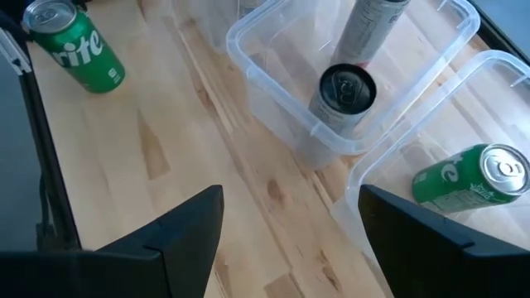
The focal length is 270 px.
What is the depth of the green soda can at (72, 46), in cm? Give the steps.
True size ≈ 6.3 cm
Opposite edges: (57, 62), (93, 25)
Apparent size = √((93 − 57)² + (62 − 25)²) = 52 px
Depth = focal length × true size ÷ apparent size = 270 × 6.3 ÷ 52 = 32.7 cm
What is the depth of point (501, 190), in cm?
26.1
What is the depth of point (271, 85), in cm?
26.2
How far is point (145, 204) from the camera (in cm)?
35.8
